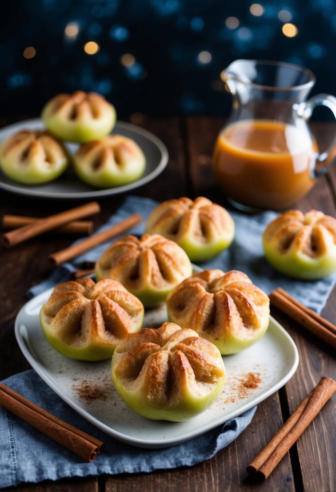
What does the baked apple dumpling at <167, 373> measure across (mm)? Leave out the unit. 73
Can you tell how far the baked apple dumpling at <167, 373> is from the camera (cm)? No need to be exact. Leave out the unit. 56
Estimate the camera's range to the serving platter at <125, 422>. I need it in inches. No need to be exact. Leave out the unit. 23
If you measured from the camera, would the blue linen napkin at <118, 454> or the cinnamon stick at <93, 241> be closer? blue linen napkin
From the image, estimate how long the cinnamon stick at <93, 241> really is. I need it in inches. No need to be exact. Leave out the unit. 4
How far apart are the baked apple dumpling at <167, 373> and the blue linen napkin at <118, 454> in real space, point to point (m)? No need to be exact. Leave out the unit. 0.06
